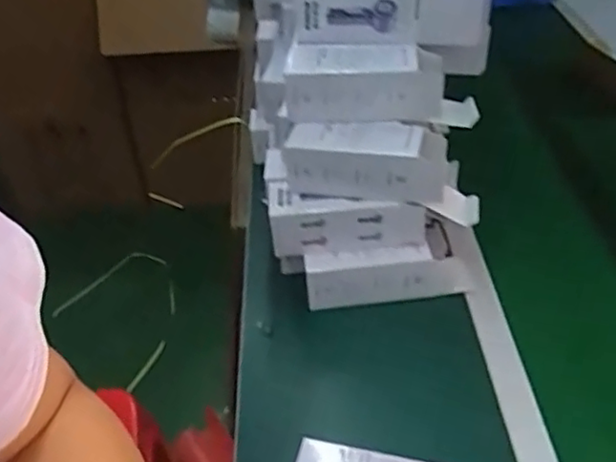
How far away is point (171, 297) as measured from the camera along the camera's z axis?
200.2cm

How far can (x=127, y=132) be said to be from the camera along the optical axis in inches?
76.90

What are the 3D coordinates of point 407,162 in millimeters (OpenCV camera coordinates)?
(116, -80, 770)

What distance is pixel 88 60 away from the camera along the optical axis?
1.856 m

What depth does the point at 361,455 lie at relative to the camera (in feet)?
2.052

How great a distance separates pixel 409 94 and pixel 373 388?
0.367 m

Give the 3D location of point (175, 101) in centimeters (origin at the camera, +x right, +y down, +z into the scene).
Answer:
(-37.6, -36.7, 186.6)

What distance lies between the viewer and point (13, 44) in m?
1.861

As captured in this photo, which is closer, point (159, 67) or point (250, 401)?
point (250, 401)

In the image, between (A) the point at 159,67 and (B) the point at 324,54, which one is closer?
(B) the point at 324,54

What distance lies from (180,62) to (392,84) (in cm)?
113.5

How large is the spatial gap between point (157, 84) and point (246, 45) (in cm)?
29.2

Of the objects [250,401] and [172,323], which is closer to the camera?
[250,401]

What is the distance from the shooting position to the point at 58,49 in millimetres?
1862

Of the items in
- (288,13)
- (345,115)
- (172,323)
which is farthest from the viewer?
(172,323)

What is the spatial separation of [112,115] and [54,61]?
0.213 m

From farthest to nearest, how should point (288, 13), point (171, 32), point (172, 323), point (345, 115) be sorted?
point (172, 323)
point (171, 32)
point (288, 13)
point (345, 115)

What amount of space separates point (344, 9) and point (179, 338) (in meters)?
1.384

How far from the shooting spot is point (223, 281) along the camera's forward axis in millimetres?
2012

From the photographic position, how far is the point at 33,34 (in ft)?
6.079

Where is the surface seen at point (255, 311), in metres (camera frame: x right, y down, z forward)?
(-0.073, 0.112, 0.912)

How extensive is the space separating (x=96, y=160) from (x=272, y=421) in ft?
4.568

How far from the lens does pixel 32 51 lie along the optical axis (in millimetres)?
1871
